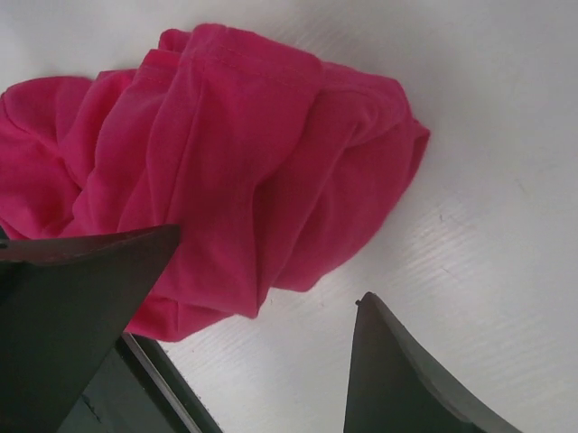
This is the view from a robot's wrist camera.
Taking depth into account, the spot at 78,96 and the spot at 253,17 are 0.136 meters apart.
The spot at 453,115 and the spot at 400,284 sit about 0.114 meters from each other.
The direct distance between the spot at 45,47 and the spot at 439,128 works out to 0.262 meters.
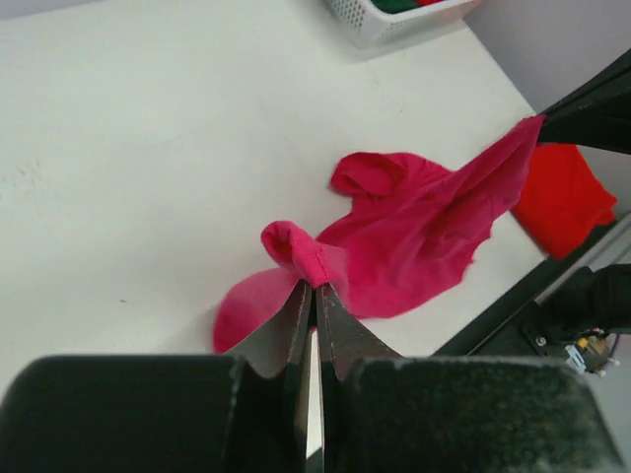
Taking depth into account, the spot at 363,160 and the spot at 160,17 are 0.383 meters apart.
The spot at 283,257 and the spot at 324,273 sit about 0.021 meters from each other.
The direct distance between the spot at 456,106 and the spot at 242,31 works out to 0.399 meters.
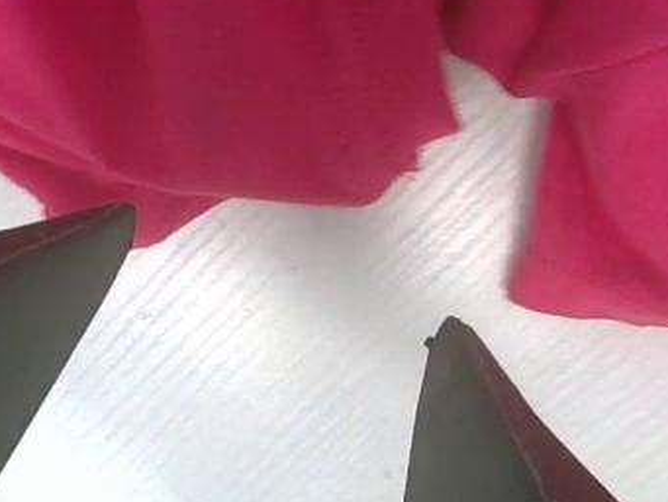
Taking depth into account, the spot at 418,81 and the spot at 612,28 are 0.043 meters apart.
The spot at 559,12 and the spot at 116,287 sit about 0.141 meters from each other.
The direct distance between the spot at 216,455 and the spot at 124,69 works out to 0.133 meters.
